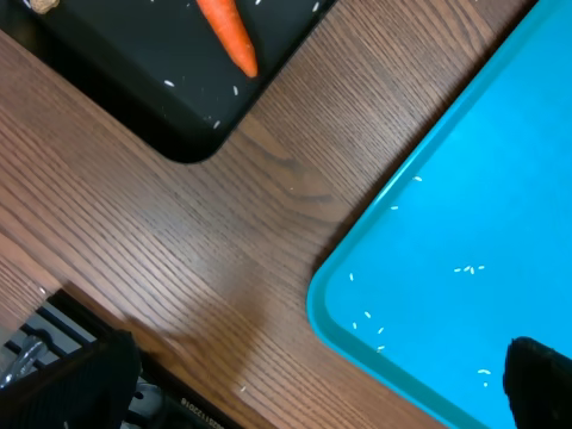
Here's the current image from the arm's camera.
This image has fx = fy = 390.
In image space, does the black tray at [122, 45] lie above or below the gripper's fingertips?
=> above
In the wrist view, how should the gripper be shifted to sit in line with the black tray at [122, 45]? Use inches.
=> left: 5.3, then up: 2.4
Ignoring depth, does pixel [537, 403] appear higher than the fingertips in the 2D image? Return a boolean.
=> false
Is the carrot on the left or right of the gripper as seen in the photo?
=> left
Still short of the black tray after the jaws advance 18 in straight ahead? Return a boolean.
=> false
